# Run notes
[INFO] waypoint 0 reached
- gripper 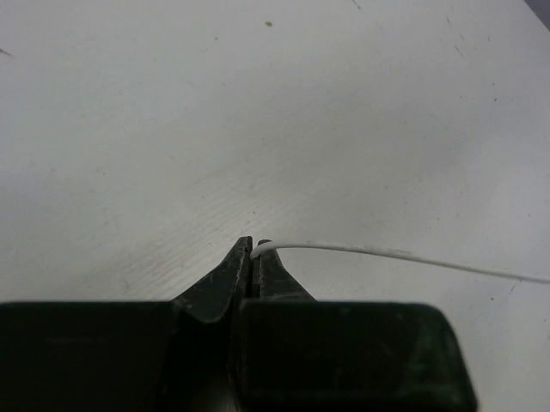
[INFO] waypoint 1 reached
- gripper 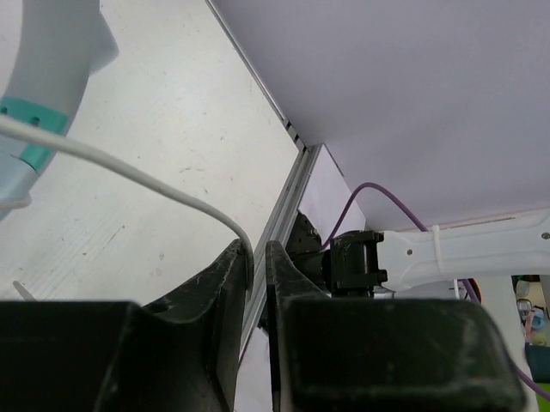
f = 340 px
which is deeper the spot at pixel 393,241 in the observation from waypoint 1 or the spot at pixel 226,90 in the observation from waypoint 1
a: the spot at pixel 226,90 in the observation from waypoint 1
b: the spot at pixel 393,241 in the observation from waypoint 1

a

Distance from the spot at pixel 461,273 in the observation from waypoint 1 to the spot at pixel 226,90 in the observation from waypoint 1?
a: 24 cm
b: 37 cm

b

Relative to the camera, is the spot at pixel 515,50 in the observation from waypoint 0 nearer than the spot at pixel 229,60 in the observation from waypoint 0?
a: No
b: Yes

a

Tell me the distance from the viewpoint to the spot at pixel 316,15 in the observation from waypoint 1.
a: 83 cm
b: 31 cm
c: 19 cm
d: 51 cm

d

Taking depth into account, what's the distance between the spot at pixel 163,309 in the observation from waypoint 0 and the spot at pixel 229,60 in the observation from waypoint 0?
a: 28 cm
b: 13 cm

a

